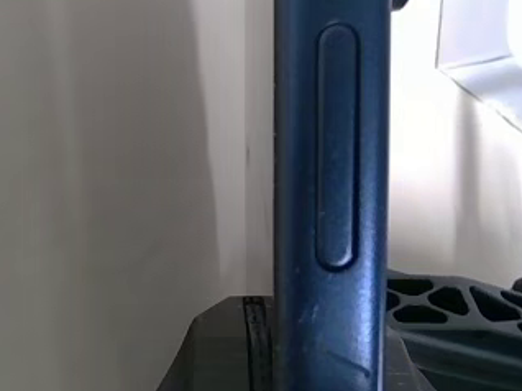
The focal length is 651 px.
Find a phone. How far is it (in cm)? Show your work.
Location: (333, 191)
Edges: (274, 255), (384, 257)
Size in the image = √((384 − 274)² + (257 − 255)²) = 110 px
Real size ≈ 1.0 cm
Distance from the camera = focal length × real size / size in the image = 651 × 1.0 / 110 = 5.9 cm
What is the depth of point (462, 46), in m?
0.188
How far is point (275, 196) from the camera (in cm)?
6.2
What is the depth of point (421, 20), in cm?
18.1
